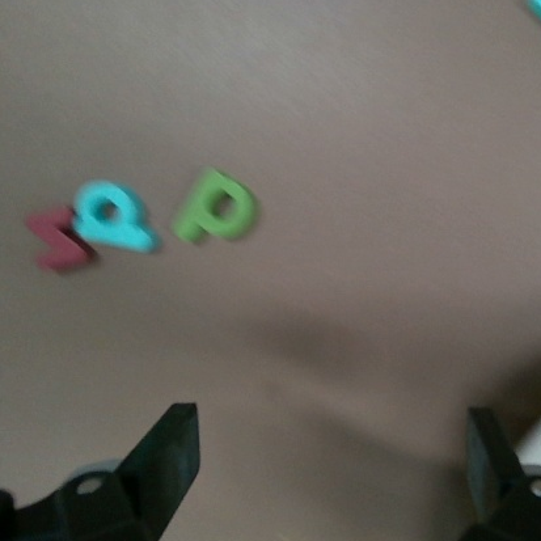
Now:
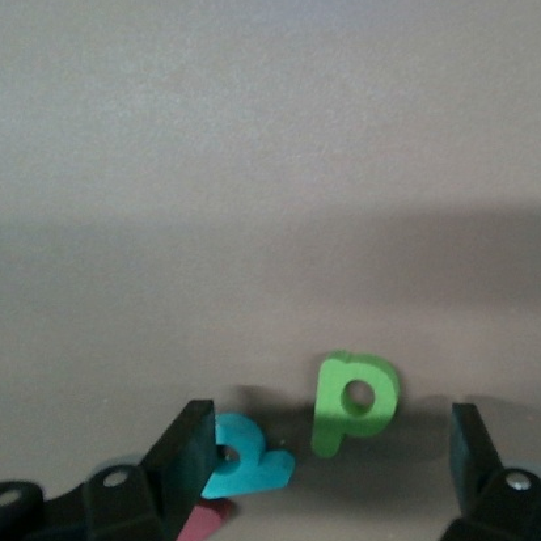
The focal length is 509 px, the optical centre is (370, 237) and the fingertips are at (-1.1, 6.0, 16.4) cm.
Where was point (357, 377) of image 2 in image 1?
[225, 189]
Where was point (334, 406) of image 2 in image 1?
[201, 204]
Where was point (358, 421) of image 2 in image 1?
[216, 223]
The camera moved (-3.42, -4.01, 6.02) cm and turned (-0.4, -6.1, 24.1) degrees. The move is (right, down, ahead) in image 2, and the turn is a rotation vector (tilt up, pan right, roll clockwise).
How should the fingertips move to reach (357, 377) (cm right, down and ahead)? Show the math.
Match in image 1: (225, 189)
Lens distortion: small
Corrected for the turn = (225, 189) rotated by (0.4, 6.1, -24.1) degrees = (273, 238)
Shift in y = 238 − 377 = -139 px
Pixels from centre = 238 − 237 = 1 px
Depth = (focal length × move down − pixels from centre × move ahead) / shift = (509 × (-4.01) − 1 × 6.02) / (-139) = (-2041.09 − 6.02) / (-139) = -2047.11 / (-139) = 14.7 cm
Right of the camera = (x − centre x) × depth / focal length = (357 − 370) × 14.7 / 509 = -0.4 cm
Down from the camera = (y − centre y) × depth / focal length = (377 − 237) × 14.7 / 509 = 4.0 cm
Offset = (right, down, depth) − fingertips = (-0.4, 4.0, 14.7) − (-1.1, 6.0, 16.4) = (0.7, -2.0, -1.7) cm
Is that point where the fingertips would close? no
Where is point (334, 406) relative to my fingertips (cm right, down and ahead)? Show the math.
Match in image 1: (201, 204)
Lens distortion: small
Corrected for the turn = (201, 204) rotated by (0.4, 6.1, -24.1) degrees = (258, 260)
Shift in y = 260 − 406 = -146 px
Pixels from centre = 260 − 237 = 23 px
Depth = (focal length × move down − pixels from centre × move ahead) / shift = (509 × (-4.01) − 23 × 6.02) / (-146) = (-2041.09 − 138.46) / (-146) = -2179.55 / (-146) = 14.9 cm
Right of the camera = (x − centre x) × depth / focal length = (334 − 370) × 14.9 / 509 = -1.1 cm
Down from the camera = (y − centre y) × depth / focal length = (406 − 237) × 14.9 / 509 = 4.9 cm
Offset = (right, down, depth) − fingertips = (-1.1, 4.9, 14.9) − (-1.1, 6.0, 16.4) = (0.0, -1.1, -1.5) cm
Is that point where the fingertips would close? maybe
